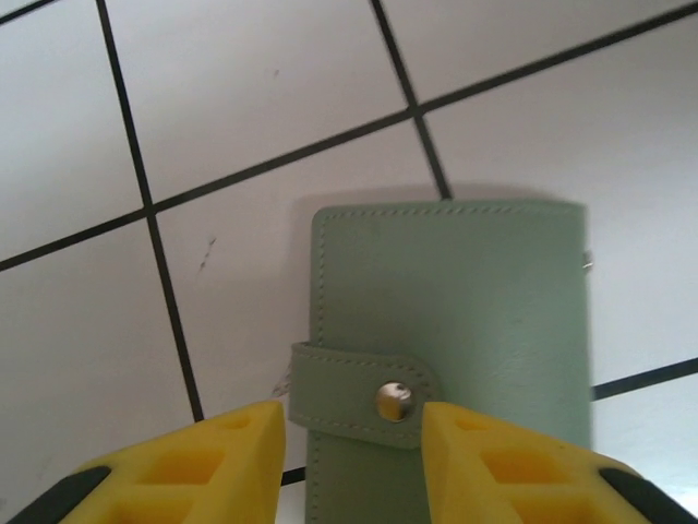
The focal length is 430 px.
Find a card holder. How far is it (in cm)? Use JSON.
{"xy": [458, 295], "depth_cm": 11.6}
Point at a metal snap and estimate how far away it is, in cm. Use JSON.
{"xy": [394, 400], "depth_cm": 10.9}
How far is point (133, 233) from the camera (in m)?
0.154
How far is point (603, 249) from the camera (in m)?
0.127
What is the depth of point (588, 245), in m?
0.128
